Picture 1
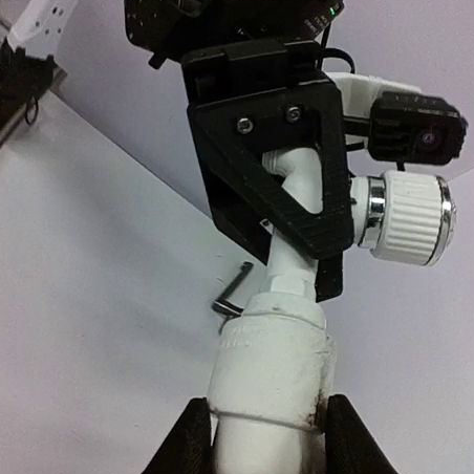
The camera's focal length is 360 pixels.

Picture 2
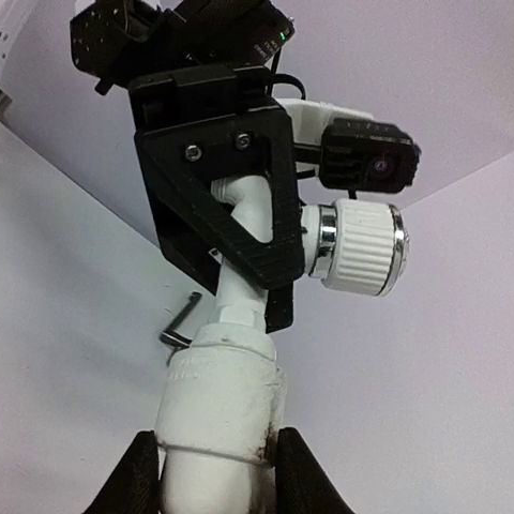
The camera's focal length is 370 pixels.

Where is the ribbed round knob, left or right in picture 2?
right
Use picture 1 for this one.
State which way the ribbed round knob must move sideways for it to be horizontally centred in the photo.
left
